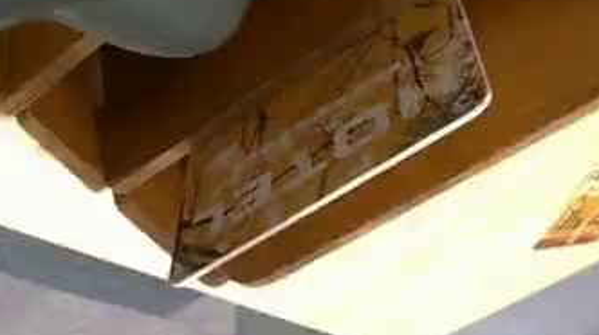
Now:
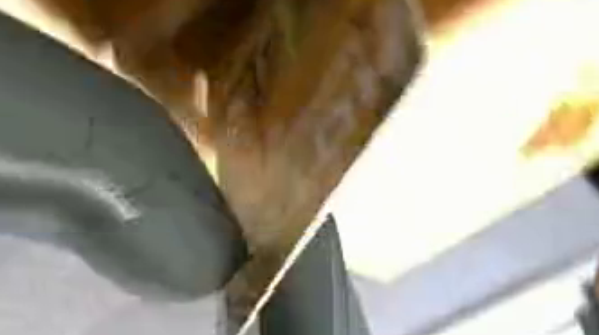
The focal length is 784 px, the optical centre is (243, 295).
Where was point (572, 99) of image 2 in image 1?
[592, 196]
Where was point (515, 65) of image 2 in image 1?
[534, 163]
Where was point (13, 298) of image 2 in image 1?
out of view
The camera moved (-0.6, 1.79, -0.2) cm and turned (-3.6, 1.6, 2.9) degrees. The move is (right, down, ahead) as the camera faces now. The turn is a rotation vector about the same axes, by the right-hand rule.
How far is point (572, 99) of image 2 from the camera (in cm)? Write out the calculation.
In image 1: (592, 196)
Lens distortion: small
Corrected for the turn = (592, 196) rotated by (3.6, -1.6, -2.9) degrees = (563, 130)
Parallax in y = 130 − 99 = 31 px
Pixels from centre = 130 − 295 = -165 px
Depth = (focal length × move down − pixels from centre × move ahead) / parallax = (784 × 1.79 − (-165) × (-0.2)) / 31 = (1403.36 − 33) / 31 = 1370.36 / 31 = 44.2 cm
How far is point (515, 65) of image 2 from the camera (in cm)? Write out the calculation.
In image 1: (534, 163)
Lens distortion: small
Corrected for the turn = (534, 163) rotated by (3.6, -1.6, -2.9) degrees = (505, 99)
Parallax in y = 99 − 65 = 34 px
Pixels from centre = 99 − 295 = -196 px
Depth = (focal length × move down − pixels from centre × move ahead) / parallax = (784 × 1.79 − (-196) × (-0.2)) / 34 = (1403.36 − 39.2) / 34 = 1364.16 / 34 = 40.1 cm
